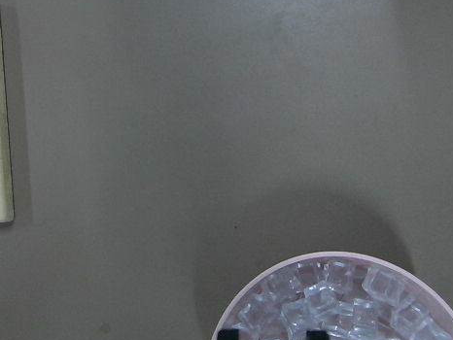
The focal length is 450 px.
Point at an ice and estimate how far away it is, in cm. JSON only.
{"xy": [383, 286], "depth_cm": 35.0}
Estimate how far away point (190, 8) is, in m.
0.47
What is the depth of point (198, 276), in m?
0.43
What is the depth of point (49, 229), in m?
0.46
